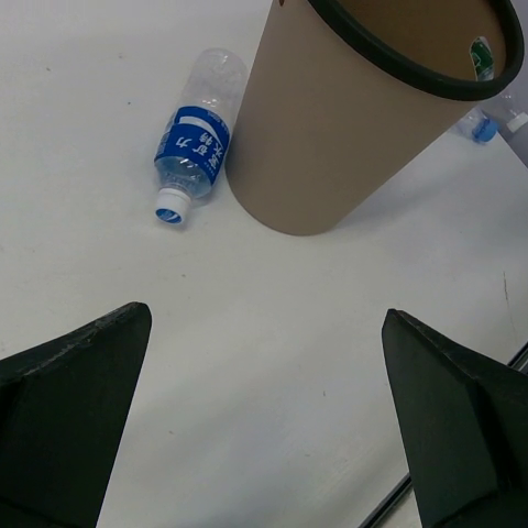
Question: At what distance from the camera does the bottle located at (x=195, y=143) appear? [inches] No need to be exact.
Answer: 16 inches

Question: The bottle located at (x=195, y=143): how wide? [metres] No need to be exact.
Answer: 0.06 metres

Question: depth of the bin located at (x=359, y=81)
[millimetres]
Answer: 281 millimetres

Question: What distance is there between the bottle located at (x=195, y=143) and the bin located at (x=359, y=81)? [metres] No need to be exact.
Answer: 0.19 metres

